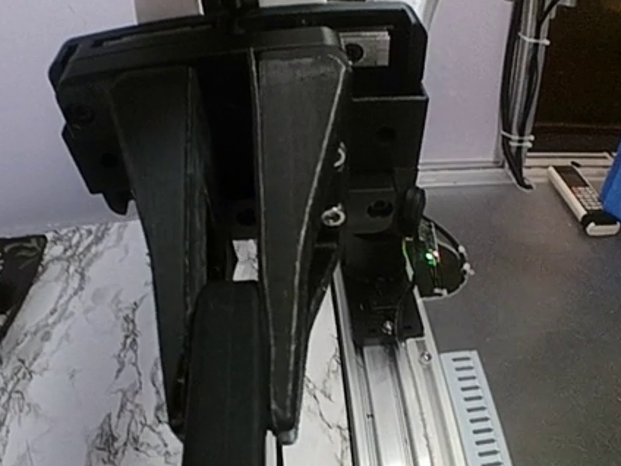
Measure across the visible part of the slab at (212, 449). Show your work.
Physical span ≈ 1.2 cm
Edges: (183, 447), (265, 453)
Apparent span = √((265 - 183)² + (453 - 447)²) = 82 px
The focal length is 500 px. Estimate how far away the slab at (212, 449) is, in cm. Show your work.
Depth = focal length · physical span / apparent span = 500 · 1.2 / 82 = 7.3 cm
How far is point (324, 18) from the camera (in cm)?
11.6
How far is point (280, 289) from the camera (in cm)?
8.8
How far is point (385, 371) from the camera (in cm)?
43.0
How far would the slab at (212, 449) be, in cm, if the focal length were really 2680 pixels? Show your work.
Depth = focal length · physical span / apparent span = 2680 · 1.2 / 82 = 39.2 cm
